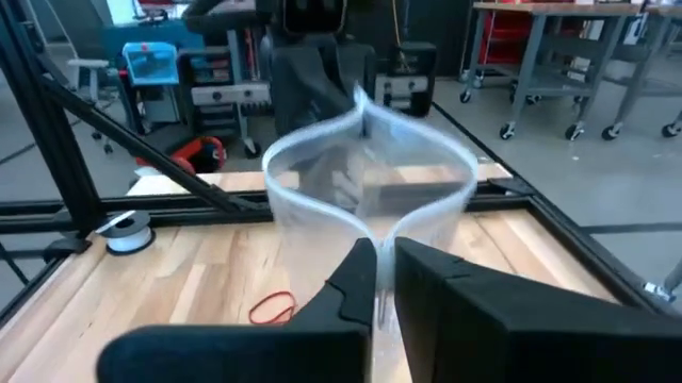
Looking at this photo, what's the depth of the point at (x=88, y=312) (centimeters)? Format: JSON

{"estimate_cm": 40.4}

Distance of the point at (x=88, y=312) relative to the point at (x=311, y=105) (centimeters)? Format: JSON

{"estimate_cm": 38.8}

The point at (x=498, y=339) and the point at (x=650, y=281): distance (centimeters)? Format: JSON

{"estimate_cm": 192.9}

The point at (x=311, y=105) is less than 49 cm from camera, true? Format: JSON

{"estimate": true}

